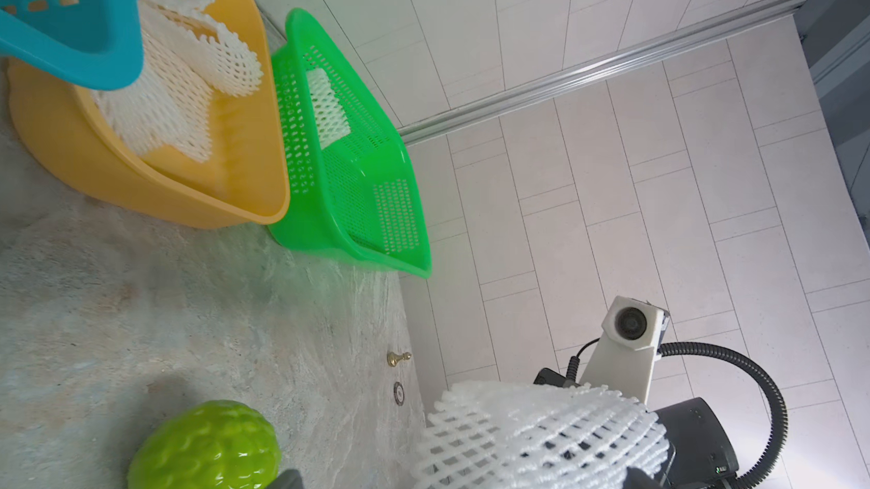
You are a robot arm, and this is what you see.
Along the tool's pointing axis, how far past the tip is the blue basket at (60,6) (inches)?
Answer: 5.0 inches
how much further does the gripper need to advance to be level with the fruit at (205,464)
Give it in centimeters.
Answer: 6.9 centimeters
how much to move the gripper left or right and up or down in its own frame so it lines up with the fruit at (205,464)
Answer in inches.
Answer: 5.8 inches to the left / 3.4 inches down
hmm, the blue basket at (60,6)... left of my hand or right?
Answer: left
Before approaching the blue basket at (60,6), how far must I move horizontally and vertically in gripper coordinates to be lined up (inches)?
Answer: 7.0 inches to the left / 4.8 inches up
